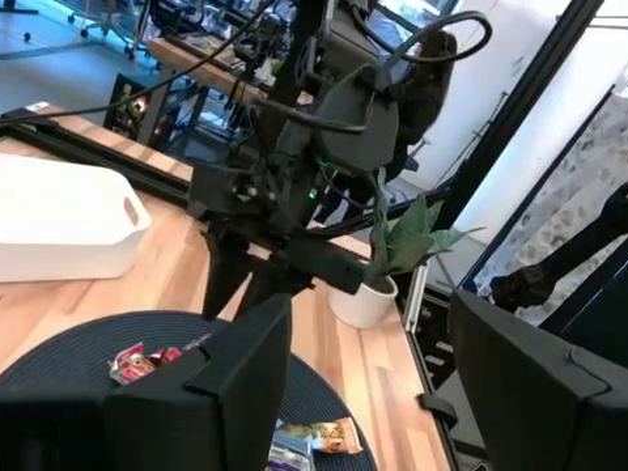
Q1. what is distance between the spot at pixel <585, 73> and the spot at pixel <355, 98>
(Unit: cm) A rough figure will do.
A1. 411

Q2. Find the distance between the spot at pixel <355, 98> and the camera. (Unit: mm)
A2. 299

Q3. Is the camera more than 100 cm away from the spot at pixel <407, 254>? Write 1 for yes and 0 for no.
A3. 0

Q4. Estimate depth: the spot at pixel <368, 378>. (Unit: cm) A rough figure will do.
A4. 60

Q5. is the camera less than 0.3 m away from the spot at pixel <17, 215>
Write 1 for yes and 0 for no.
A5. 0

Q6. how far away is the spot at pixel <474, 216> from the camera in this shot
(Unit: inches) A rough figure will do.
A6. 147

